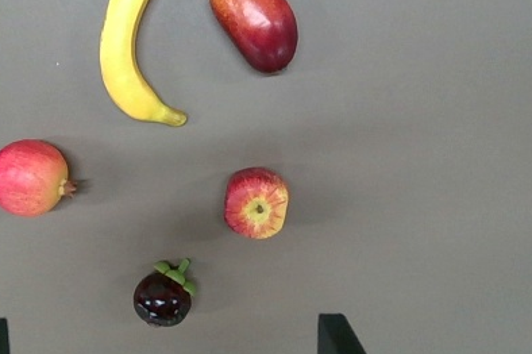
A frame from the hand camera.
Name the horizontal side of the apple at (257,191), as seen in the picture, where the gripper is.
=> Left
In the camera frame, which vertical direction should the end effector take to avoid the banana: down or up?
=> Down
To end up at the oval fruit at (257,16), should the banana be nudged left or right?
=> Right
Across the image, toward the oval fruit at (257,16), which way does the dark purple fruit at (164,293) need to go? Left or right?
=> Right
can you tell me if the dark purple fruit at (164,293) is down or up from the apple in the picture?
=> Down
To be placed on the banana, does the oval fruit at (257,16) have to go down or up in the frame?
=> Down
